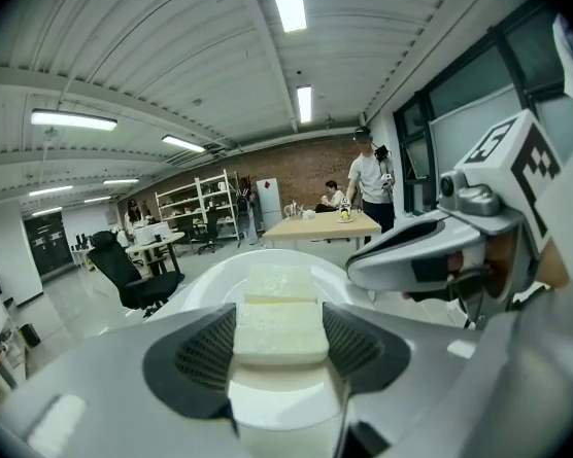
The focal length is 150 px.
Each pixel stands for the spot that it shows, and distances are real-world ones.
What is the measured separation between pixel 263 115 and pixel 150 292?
11.625ft

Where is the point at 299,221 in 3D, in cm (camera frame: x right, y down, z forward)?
(14.2, -8.0, 171.1)

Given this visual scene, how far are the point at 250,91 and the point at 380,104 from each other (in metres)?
2.45

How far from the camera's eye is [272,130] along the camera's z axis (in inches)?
143.88

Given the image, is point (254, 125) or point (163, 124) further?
point (254, 125)

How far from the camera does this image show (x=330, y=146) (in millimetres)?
3777

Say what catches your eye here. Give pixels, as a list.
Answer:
- food block [279,327]
- white plate [200,286]

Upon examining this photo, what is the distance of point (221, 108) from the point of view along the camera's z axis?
2.23 m

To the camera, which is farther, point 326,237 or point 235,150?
point 235,150

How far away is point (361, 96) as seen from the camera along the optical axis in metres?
2.33

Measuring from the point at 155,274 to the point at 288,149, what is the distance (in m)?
3.99

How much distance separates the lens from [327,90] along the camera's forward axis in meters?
2.14

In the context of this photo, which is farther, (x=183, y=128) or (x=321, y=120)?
(x=321, y=120)

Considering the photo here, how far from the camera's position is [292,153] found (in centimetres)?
394.4

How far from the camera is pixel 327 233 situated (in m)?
1.22

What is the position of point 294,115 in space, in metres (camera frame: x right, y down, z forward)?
(0.170, -2.265, 2.704)

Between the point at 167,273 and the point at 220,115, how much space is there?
113.54 inches

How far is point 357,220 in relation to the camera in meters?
1.38
